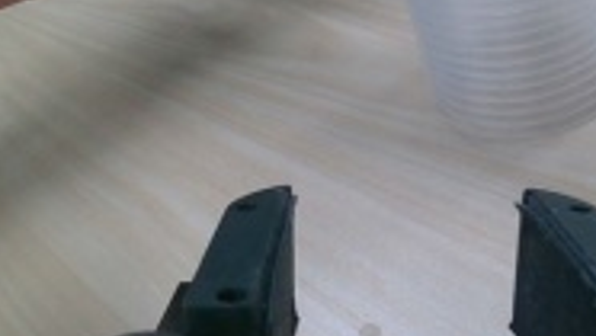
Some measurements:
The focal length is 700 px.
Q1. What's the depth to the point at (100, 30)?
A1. Maybe 40.6 cm.

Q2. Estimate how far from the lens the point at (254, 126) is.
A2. Depth: 28.4 cm.

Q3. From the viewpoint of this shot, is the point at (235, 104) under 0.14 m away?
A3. no

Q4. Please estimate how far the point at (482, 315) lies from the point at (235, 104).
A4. Estimated: 15.5 cm.

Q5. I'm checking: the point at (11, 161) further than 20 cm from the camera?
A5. yes

